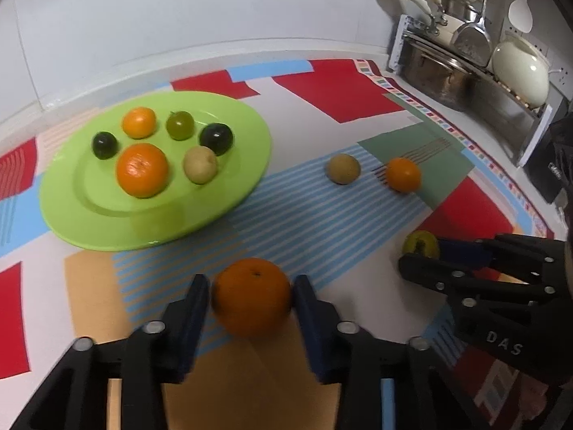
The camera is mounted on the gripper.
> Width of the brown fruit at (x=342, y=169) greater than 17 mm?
Yes
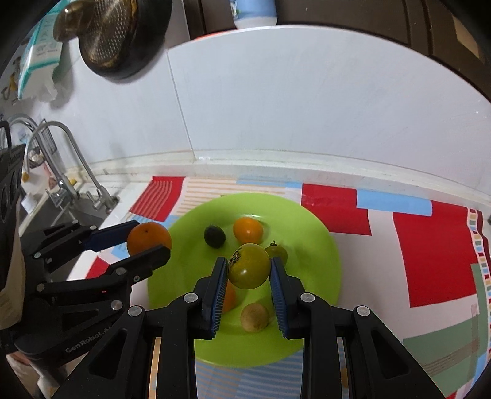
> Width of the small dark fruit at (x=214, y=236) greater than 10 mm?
Yes
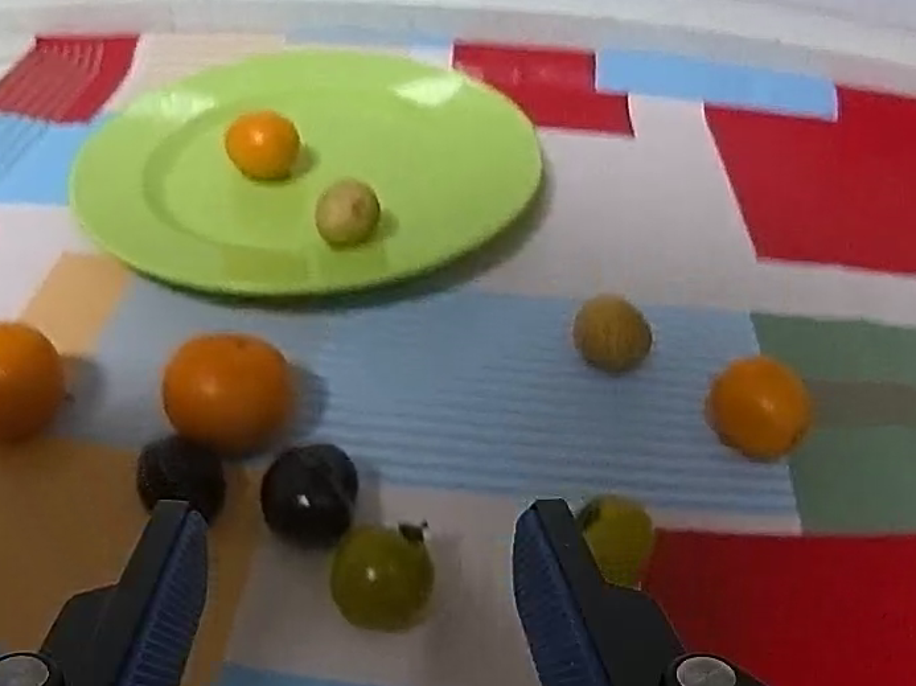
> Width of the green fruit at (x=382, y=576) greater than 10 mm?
Yes
